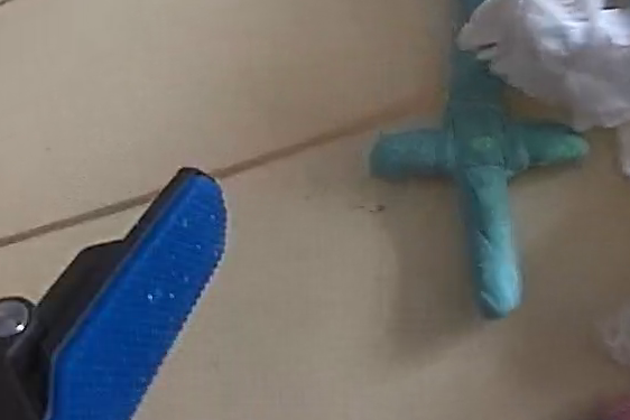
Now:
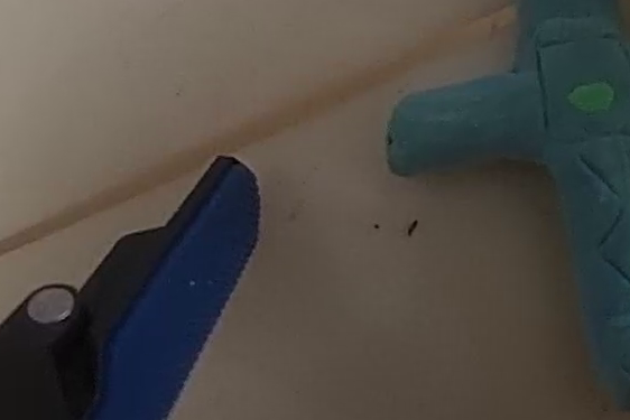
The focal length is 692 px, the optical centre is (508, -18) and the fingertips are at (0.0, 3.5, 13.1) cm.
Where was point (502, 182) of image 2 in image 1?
[429, 187]
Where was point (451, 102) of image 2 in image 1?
[407, 141]
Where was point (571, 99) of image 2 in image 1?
[470, 144]
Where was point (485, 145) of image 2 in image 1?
[425, 166]
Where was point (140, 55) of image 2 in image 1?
[219, 98]
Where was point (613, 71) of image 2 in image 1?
[494, 132]
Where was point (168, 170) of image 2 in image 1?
[233, 167]
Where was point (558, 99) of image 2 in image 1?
[463, 144]
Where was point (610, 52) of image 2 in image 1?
[493, 122]
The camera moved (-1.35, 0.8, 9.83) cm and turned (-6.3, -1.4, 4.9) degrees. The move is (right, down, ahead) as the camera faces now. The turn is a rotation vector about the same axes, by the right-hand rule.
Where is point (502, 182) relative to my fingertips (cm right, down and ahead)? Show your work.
Same point in image 1: (429, 187)
Lens distortion: too large to triangulate
Estimated depth ≈ 12.1 cm
Right of the camera = (x - centre x) × depth / focal length = (502 - 508) × 12.1 / 692 = -0.1 cm
Down from the camera = (y - centre y) × depth / focal length = (182 - (-18)) × 12.1 / 692 = 3.5 cm
From the fingertips = (right, down, depth) - fingertips = (-0.1, 3.5, 12.1) - (0.0, 3.5, 13.1) = (-0.1, 0.0, -1.0) cm
Would closing now pinch that exact spot? yes
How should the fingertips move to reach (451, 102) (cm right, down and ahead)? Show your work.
Same point in image 1: (407, 141)
Lens distortion: too large to triangulate
Estimated depth ≈ 11.6 cm
Right of the camera = (x - centre x) × depth / focal length = (451 - 508) × 11.6 / 692 = -1.0 cm
Down from the camera = (y - centre y) × depth / focal length = (102 - (-18)) × 11.6 / 692 = 2.0 cm
From the fingertips = (right, down, depth) - fingertips = (-1.0, 2.0, 11.6) - (0.0, 3.5, 13.1) = (-1.0, -1.5, -1.5) cm
Would closing now pinch that exact spot? maybe
